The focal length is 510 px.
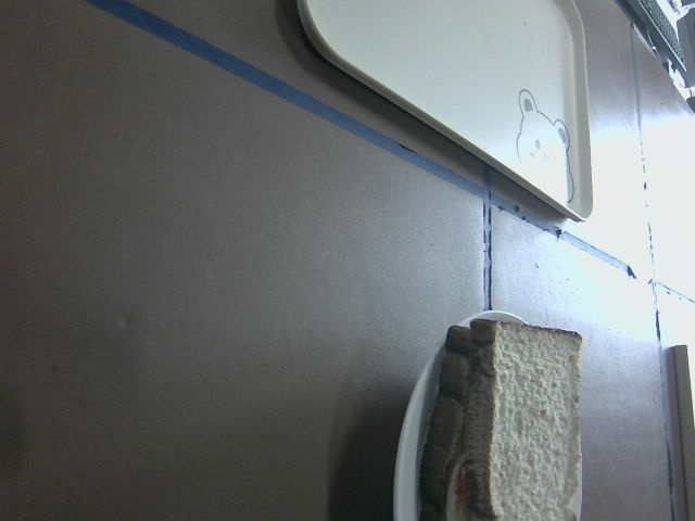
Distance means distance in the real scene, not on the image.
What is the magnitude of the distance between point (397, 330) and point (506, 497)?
0.105 metres

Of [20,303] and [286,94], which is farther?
[286,94]

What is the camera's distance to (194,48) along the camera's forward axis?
0.234 meters

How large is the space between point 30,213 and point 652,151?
800 mm

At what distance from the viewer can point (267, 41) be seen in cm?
26.5

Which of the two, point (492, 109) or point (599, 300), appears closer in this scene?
point (492, 109)

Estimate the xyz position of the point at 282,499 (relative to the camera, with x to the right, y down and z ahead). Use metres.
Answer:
(-0.030, 0.108, 0.230)

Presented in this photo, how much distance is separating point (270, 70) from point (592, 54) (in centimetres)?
51.4

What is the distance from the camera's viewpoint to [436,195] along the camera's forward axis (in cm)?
34.9

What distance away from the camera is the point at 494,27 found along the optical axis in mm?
443

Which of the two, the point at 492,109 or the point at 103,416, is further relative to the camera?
the point at 492,109

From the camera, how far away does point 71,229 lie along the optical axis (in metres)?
0.186

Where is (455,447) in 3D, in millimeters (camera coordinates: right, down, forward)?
(52, 90, 245)

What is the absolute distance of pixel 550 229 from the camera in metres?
0.465

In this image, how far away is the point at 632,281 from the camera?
59.7 centimetres

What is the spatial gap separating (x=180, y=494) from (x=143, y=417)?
0.035 m

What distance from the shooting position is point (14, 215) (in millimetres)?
174

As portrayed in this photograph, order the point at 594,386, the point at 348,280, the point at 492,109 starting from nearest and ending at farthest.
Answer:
the point at 348,280 < the point at 492,109 < the point at 594,386

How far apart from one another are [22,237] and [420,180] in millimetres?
235

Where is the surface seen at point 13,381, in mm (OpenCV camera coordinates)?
(-111, 39, 167)

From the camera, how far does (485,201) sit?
1.289 feet

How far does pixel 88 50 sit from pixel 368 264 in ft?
0.559

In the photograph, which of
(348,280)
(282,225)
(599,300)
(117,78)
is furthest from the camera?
(599,300)
